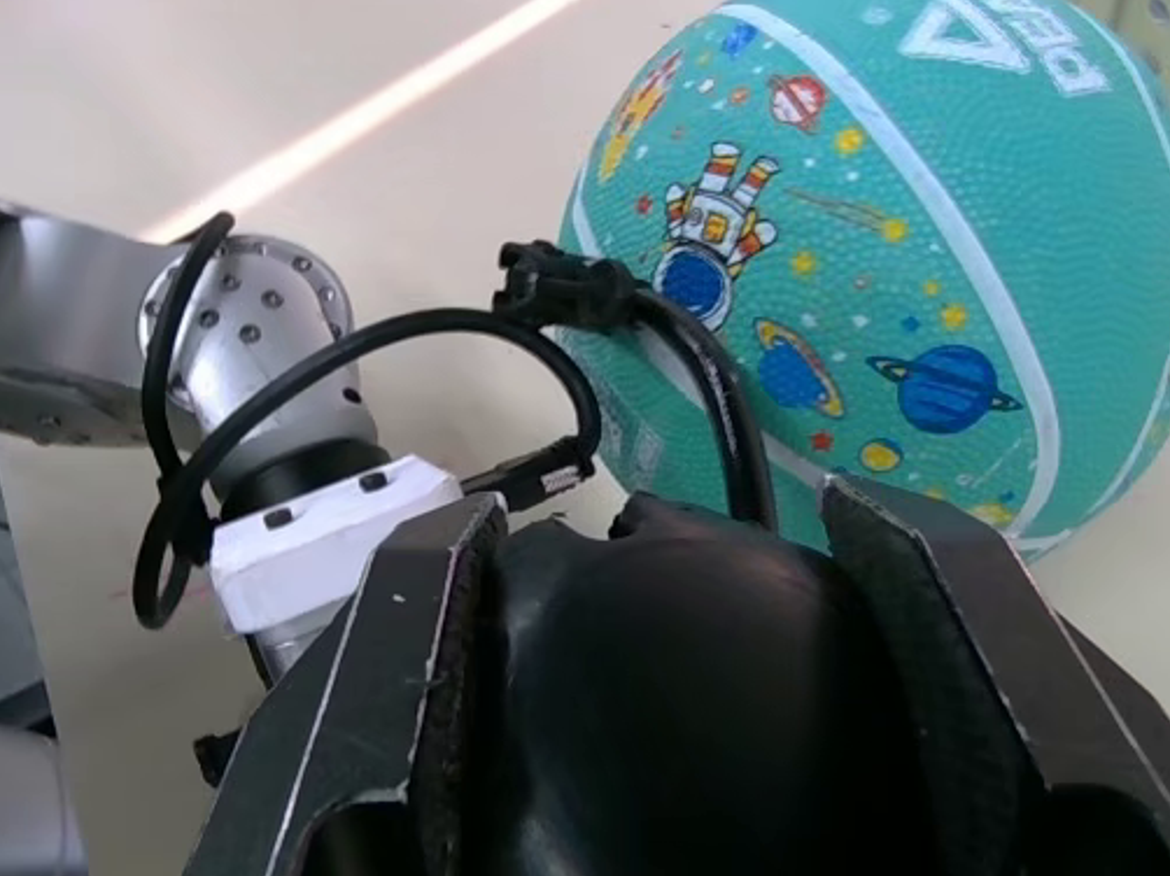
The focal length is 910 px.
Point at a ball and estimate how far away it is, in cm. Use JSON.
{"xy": [903, 173], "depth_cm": 18.4}
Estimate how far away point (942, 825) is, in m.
0.066
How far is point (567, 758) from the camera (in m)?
0.066
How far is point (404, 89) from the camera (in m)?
0.508
